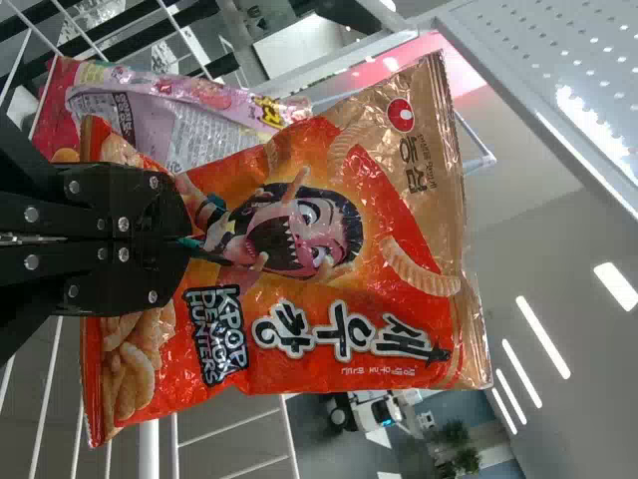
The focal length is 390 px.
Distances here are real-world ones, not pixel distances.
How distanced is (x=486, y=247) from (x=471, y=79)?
2.816ft

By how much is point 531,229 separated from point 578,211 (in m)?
0.182

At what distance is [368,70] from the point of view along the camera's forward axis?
200.2 centimetres

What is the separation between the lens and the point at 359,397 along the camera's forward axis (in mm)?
4063

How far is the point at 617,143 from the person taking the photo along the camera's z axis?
26.9 cm

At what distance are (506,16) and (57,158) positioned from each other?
403 mm

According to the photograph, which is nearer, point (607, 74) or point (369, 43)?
point (607, 74)

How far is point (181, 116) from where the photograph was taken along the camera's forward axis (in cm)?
28.4

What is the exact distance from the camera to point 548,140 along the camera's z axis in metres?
0.296

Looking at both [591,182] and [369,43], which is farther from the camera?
[369,43]

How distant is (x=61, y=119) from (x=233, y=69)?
148.0cm

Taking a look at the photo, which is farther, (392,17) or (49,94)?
(392,17)

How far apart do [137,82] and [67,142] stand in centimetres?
7.2

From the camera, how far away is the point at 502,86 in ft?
1.082

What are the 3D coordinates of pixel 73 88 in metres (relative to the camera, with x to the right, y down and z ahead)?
(-0.176, -0.105, 0.274)

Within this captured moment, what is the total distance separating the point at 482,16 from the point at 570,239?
4.760 feet

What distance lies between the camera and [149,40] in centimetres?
173.4

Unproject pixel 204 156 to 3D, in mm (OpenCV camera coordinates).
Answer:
(-86, -59, 284)

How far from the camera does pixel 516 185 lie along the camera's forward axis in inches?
54.72

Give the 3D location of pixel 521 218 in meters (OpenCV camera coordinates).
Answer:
(0.681, -0.066, 1.343)

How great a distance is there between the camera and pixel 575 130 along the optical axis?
28.4cm
